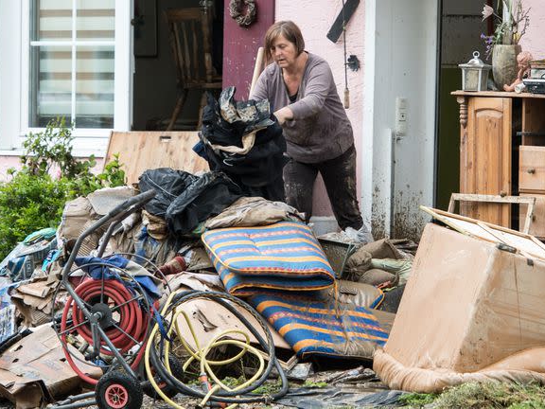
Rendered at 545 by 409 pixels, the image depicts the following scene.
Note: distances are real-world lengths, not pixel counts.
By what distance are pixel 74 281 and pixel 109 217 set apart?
7.31 ft

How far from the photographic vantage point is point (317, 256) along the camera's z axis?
12.1 meters

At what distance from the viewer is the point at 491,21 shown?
692 inches

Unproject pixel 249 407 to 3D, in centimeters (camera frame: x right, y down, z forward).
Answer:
(-11, 95, 993)

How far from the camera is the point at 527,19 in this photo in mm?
14819

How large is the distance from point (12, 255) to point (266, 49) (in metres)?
2.26

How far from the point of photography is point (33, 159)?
16.8 metres

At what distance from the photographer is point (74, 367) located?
1000 centimetres

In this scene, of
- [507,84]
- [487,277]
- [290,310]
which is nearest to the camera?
[487,277]

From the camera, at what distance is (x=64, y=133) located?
55.8 ft

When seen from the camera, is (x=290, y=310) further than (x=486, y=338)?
Yes

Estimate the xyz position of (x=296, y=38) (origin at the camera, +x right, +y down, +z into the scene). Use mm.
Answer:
(166, -1144, 14638)

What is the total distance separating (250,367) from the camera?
11110 mm

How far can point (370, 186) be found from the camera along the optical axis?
1632cm

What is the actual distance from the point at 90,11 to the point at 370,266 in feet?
17.6

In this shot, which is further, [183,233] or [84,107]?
[84,107]

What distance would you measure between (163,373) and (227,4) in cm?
780

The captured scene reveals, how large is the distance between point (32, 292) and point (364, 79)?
457cm

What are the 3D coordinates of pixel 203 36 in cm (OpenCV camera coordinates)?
(-66, -162, 2056)

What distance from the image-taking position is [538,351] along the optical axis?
32.3 ft

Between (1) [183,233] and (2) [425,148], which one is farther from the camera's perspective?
(2) [425,148]

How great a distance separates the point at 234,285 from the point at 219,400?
204cm

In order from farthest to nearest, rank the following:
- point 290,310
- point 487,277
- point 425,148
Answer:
point 425,148 > point 290,310 > point 487,277
